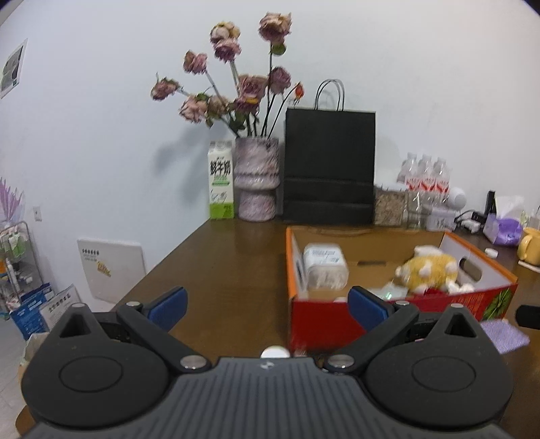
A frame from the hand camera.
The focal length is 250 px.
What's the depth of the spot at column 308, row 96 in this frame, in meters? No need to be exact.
That's 0.71 meters.
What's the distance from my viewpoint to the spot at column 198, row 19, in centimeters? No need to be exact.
That's 65 centimeters.
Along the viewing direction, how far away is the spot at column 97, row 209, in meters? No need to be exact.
Estimated at 0.92 meters.
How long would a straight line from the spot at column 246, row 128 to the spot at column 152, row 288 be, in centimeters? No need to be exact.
They're about 51 centimeters apart.
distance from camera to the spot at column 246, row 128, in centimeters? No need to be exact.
That's 68 centimeters.
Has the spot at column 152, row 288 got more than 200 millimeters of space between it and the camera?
yes
